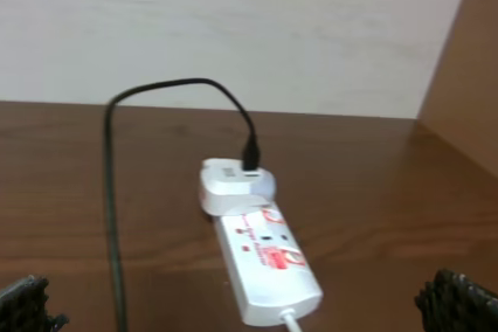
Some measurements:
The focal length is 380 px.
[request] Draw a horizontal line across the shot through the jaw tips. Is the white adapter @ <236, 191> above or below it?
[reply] Above.
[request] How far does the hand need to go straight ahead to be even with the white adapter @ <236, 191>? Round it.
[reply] 0.23 m.
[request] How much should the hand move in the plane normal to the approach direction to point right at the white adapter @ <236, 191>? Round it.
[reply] Right 0.01 m, down 0.09 m.
